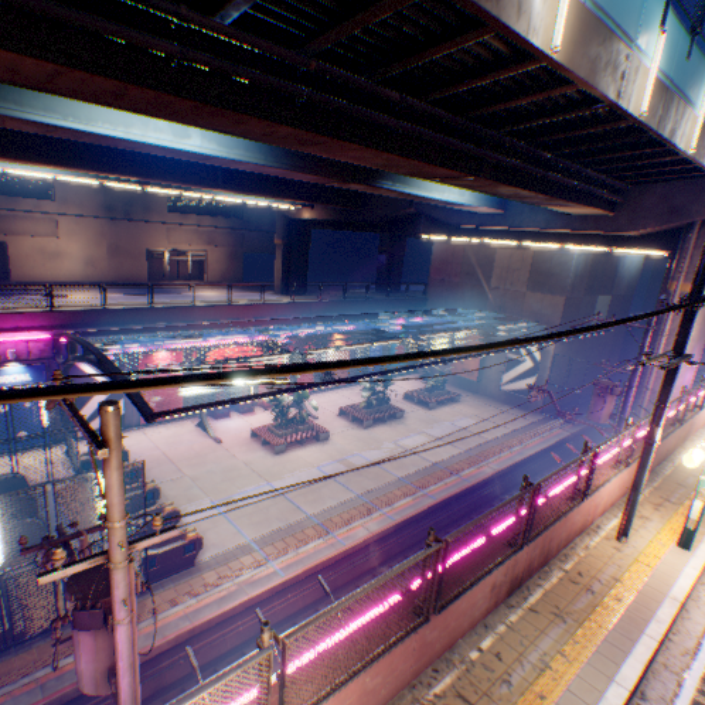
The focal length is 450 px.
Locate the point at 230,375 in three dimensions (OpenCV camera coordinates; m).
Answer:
(-0.43, 0.08, 1.54)

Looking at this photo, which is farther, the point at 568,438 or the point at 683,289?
the point at 568,438

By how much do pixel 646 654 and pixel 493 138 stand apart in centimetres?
1261

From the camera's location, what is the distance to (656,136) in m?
13.9

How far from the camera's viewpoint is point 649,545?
32.5ft

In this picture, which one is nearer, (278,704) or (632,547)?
(278,704)

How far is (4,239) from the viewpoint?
35.9 metres

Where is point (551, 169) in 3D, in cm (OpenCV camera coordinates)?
(707, -652, 1694)

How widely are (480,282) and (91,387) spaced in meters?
39.1

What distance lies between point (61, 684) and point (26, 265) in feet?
120

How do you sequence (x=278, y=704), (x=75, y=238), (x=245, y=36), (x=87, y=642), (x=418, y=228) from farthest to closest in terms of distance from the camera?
(x=75, y=238) → (x=418, y=228) → (x=245, y=36) → (x=87, y=642) → (x=278, y=704)

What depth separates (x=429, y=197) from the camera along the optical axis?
69.0ft

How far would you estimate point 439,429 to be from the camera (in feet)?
101

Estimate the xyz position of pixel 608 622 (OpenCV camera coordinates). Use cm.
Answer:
(425, 453, 762)

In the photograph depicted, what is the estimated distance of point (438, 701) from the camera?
5893mm

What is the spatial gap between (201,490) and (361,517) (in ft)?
24.7

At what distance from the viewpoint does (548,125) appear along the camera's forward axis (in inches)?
550

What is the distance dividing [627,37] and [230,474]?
2134cm

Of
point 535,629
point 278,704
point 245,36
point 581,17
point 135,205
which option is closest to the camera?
point 278,704

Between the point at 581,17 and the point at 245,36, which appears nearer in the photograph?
the point at 245,36

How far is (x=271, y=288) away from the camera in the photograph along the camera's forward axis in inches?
1993

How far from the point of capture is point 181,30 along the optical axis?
24.8 ft

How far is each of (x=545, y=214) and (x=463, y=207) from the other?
13.4 feet
